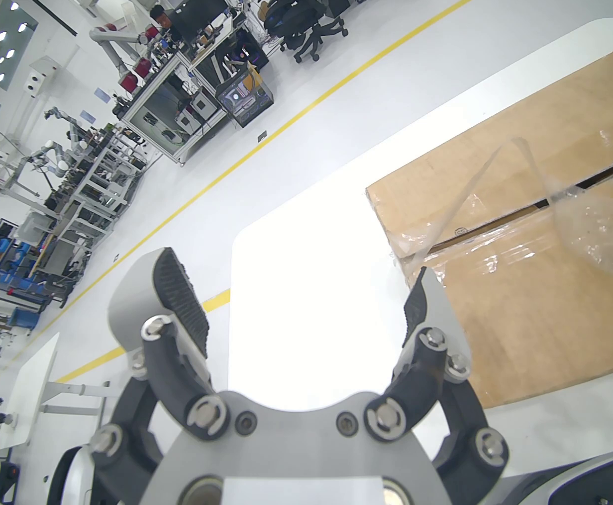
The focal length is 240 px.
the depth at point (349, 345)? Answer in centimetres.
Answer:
Point (349, 345) sits 38.6 centimetres from the camera.
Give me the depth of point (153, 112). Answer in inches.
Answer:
The depth of point (153, 112) is 112.8 inches.
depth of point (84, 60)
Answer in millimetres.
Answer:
The estimated depth of point (84, 60) from the camera is 4597 millimetres.
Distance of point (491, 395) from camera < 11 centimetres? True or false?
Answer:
false
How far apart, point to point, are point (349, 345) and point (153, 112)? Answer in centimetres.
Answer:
Taking depth into account, point (349, 345) and point (153, 112) are 373.6 centimetres apart.
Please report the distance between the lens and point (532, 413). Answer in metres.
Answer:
Point (532, 413) sits 0.245 metres from the camera.
